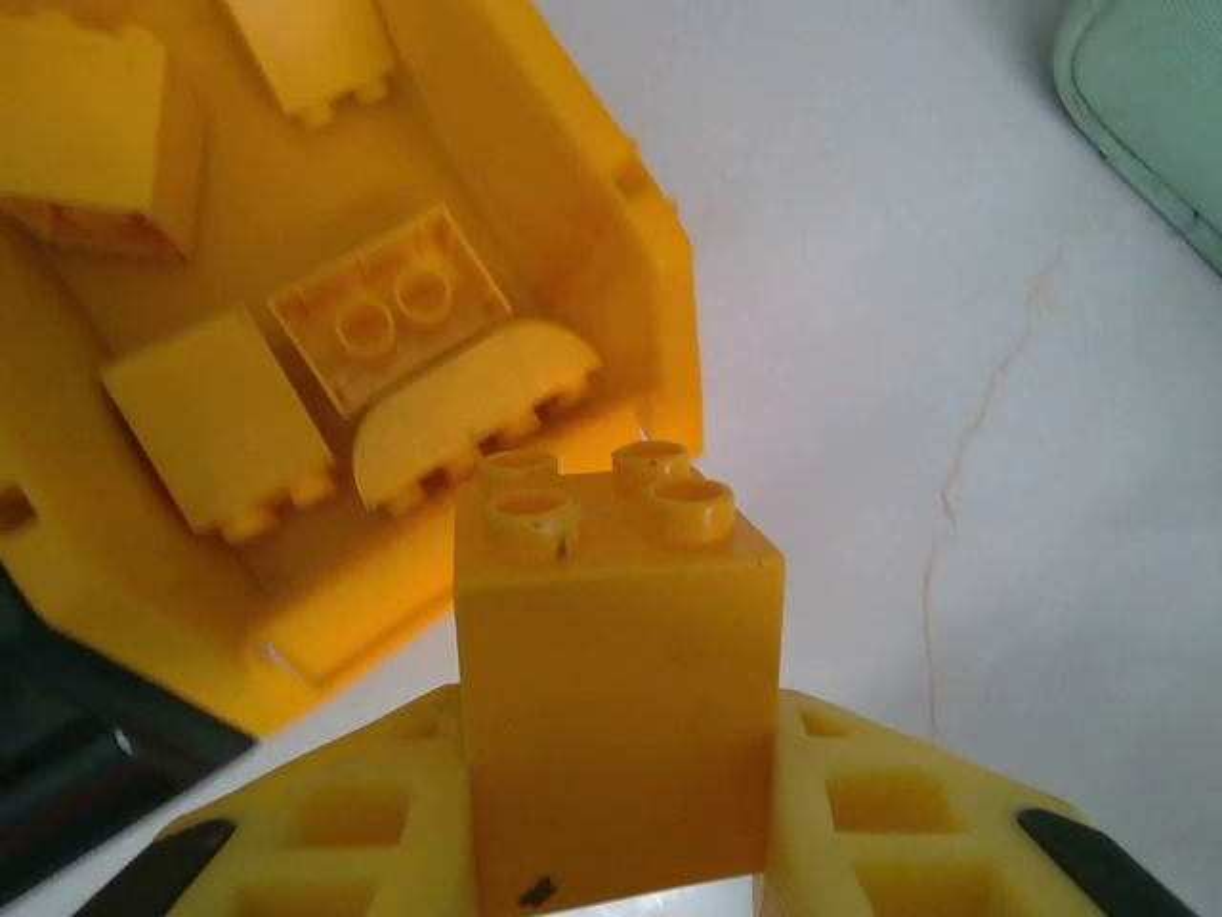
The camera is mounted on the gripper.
Prompt: In a swap of the yellow brick at <617, 612> and the yellow lego at <210, 405>, is the yellow brick at <617, 612>'s trip across the image toward the right or left?
A) left B) right
Response: A) left

Prompt: A person stands in front of the camera, facing it. Which of their hands, left or right, is nearer to the yellow container at <405, 172>?
A) left B) right
Response: B) right

Prompt: Suppose the image is mirrored across its vertical midline. Is the yellow container at <405, 172> then left or right of centre?
A) left B) right
Response: B) right

Prompt: To help someone find the yellow brick at <617, 612>, should I tell them to look left of the yellow lego at <210, 405> in the image?
A) yes B) no
Response: B) no

Prompt: Suppose a depth-based mist overlay is applied to the picture. Which of the yellow brick at <617, 612> or the yellow lego at <210, 405> would be hidden less by the mist?
A) the yellow brick B) the yellow lego
Response: A) the yellow brick

